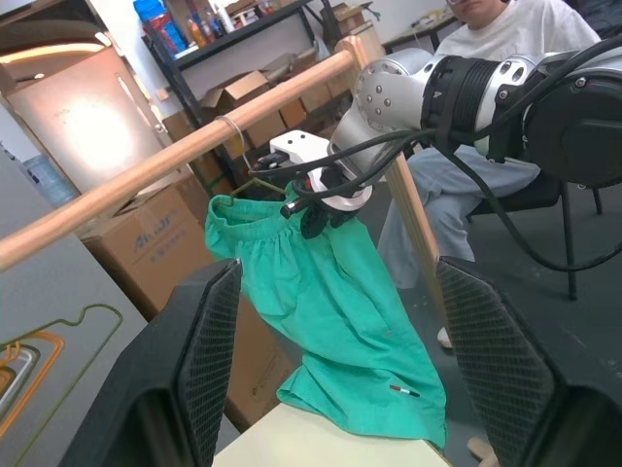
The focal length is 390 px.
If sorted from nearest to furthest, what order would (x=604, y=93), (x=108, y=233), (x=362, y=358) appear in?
(x=604, y=93) < (x=362, y=358) < (x=108, y=233)

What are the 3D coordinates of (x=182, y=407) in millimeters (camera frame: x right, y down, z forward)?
(-21, 29, 63)

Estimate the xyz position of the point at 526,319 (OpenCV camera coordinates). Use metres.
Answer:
(0.040, 0.016, 0.070)

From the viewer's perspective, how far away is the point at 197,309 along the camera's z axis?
7.5cm

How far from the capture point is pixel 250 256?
1.471 feet

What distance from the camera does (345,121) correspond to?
1.180ft

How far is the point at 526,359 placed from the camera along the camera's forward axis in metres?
0.069

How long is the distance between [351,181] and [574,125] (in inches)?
6.92

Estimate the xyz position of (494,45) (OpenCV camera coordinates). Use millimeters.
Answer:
(512, -530, 1063)

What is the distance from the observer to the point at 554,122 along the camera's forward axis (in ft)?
0.747

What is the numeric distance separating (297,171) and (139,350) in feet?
0.981

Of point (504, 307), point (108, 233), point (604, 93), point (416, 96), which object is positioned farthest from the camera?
point (108, 233)

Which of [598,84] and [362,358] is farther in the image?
[362,358]

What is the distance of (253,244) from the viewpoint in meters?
0.450

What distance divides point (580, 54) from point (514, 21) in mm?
1027

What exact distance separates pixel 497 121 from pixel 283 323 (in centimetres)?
30.8

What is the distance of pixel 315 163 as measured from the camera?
345 millimetres

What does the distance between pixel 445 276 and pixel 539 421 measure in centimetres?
4.4

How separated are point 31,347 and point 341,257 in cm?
38.5

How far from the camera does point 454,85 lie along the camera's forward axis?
27.4cm

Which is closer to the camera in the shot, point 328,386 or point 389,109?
point 389,109

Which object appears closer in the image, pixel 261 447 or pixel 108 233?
pixel 261 447

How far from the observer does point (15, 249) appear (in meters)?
0.359
